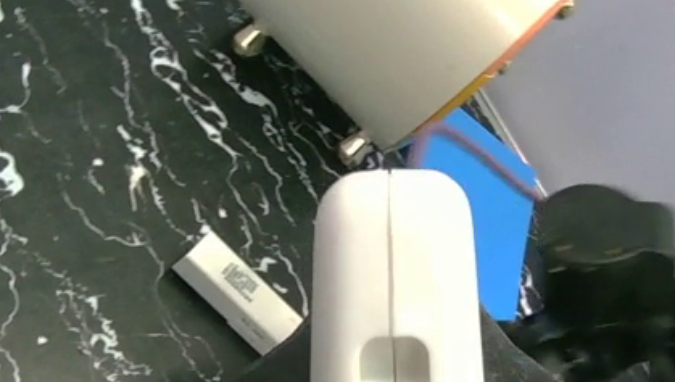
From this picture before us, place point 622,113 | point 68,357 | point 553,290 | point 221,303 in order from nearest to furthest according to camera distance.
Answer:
point 553,290, point 68,357, point 221,303, point 622,113

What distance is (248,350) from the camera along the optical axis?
47.2cm

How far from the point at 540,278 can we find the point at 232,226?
9.87 inches

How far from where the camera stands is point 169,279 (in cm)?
46.3

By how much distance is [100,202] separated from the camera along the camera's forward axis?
461 millimetres

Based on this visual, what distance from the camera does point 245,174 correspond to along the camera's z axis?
0.545 m

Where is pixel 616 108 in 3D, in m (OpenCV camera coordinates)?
(0.326, -0.096, 0.785)

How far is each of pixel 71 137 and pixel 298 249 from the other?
0.578ft

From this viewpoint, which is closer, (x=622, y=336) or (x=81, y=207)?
(x=622, y=336)

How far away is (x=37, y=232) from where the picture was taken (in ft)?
1.401

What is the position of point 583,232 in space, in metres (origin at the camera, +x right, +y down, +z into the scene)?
(0.117, 0.020, 0.318)

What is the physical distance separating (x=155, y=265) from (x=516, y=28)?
0.935ft

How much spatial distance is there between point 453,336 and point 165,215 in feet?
1.424

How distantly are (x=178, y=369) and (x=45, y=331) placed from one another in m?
0.079

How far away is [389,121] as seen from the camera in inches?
21.37

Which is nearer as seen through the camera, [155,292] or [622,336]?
[622,336]

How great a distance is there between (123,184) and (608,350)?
1.054ft

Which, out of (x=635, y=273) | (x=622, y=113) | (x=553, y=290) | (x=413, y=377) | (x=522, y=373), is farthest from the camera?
(x=622, y=113)

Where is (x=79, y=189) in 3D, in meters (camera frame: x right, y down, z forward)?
(-0.160, 0.000, 0.457)

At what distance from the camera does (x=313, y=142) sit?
0.608 metres

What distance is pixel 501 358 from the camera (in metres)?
0.103

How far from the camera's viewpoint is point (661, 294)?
319 mm

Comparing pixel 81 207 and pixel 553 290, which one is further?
pixel 81 207
